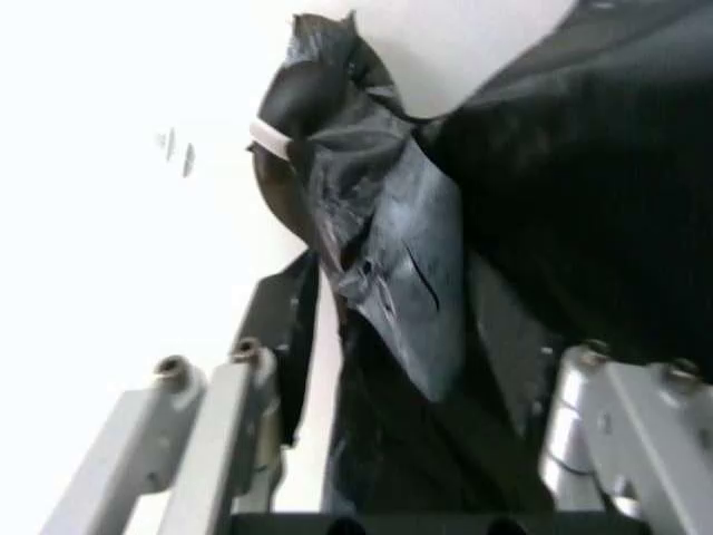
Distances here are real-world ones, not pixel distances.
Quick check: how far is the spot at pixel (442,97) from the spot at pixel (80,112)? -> 22 cm
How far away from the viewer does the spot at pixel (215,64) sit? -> 19 cm
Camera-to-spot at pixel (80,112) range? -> 23 cm
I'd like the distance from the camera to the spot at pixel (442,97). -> 16 cm
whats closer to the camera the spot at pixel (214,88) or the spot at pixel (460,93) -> The spot at pixel (460,93)
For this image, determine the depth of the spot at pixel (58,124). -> 24 cm
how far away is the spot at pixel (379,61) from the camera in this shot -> 14 cm
